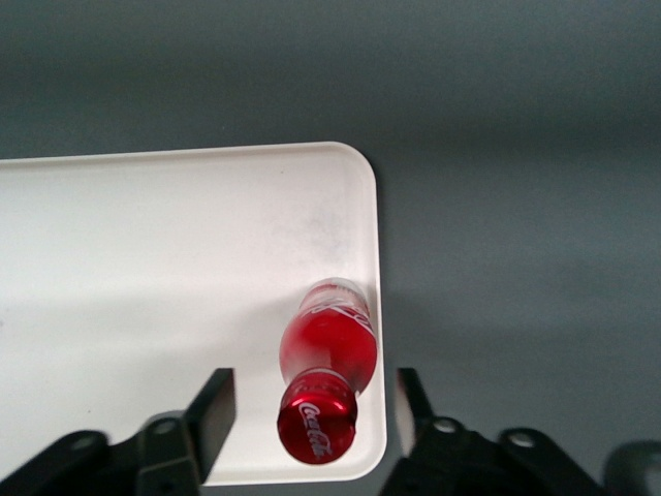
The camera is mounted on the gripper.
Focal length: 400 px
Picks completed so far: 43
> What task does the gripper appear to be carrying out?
It seems to be picking up or placing a Coca-Cola bottle on a tray.
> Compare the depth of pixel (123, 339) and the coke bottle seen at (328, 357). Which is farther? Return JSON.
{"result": "pixel (123, 339)"}
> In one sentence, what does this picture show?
A red Coca-Cola bottle sits near the corner of a pale tray on a dark grey surface, with two black gripper fingers reaching in from the bottom.
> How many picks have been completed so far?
43 picks
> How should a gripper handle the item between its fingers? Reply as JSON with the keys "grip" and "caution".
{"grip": "close the fingers evenly on both sides of the item", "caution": "avoid squeezing too hard or knocking it over"}
